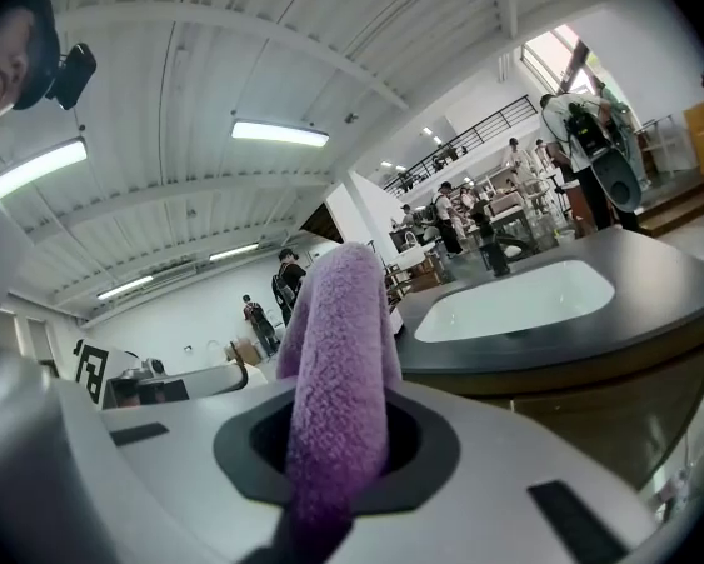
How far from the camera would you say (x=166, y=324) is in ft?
10.91

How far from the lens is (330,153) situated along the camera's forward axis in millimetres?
2856

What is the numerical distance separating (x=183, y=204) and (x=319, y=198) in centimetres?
257.7

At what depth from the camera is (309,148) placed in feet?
8.14

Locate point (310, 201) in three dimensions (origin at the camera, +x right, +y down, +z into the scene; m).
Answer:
(-0.911, -1.796, 3.964)

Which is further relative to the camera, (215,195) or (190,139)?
(215,195)

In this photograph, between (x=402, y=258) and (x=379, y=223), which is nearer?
(x=402, y=258)

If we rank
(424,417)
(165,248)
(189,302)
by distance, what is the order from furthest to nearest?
(189,302)
(165,248)
(424,417)

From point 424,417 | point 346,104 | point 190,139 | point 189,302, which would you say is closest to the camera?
point 424,417

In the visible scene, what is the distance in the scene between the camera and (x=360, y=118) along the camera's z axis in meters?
2.28

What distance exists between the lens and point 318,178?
3237 mm

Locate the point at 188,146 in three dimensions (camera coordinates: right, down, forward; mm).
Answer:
(-1700, -1430, 1310)

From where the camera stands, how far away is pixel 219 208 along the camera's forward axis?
2.67 metres

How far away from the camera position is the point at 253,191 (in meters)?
2.81

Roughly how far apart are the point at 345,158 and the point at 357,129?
62.3 centimetres

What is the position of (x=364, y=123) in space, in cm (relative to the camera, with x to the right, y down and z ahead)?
(22.6, -247.7, 243.0)

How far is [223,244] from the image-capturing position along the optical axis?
11.393 feet

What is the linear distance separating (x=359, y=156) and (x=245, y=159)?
1869mm

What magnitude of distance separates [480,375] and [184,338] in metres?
5.51

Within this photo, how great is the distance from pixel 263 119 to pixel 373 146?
1.82 metres

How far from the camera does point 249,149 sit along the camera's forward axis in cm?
190.4

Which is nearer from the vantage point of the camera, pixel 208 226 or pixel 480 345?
pixel 480 345

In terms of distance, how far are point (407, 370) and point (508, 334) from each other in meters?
0.19
